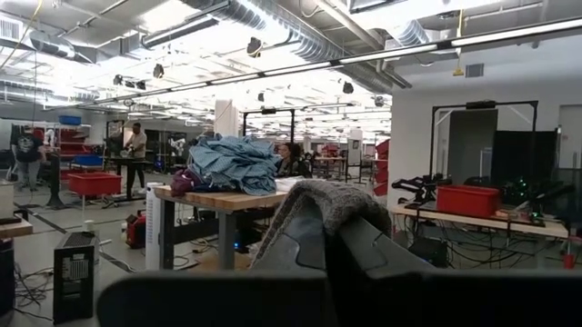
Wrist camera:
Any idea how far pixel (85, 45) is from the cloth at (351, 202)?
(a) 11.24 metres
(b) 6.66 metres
b
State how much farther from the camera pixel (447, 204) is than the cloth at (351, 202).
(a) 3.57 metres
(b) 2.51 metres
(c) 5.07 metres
b
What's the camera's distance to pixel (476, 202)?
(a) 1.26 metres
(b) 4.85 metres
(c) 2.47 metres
c
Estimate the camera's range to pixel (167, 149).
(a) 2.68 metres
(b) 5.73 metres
b
